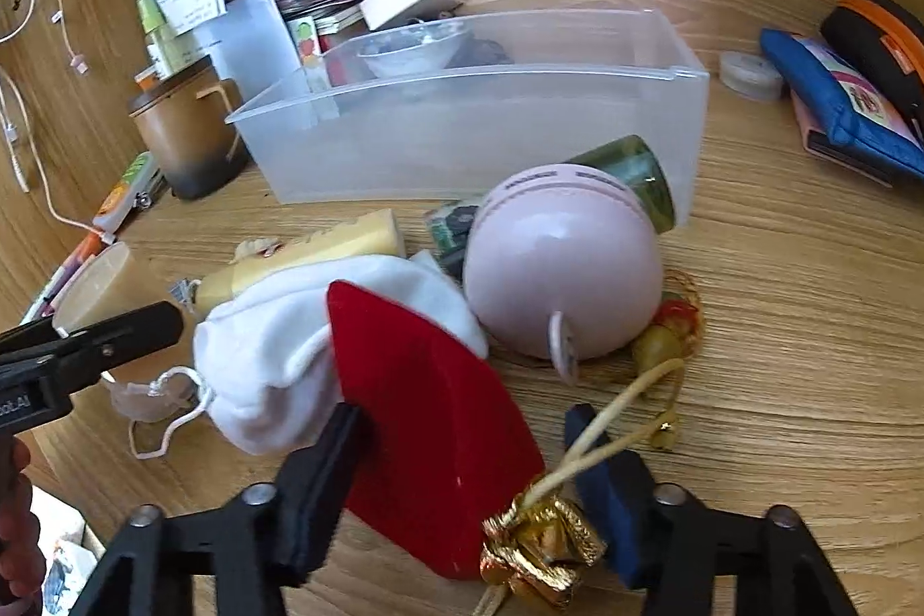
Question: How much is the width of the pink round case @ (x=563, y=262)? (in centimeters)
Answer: ~6.0 cm.

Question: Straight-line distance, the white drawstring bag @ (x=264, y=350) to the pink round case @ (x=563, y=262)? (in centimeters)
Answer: ~8.2 cm.

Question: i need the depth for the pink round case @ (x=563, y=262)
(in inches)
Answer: ~4.1 in.

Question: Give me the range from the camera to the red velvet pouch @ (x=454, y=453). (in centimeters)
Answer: ~9.0 cm.

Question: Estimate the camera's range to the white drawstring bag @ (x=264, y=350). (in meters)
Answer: ~0.102 m.

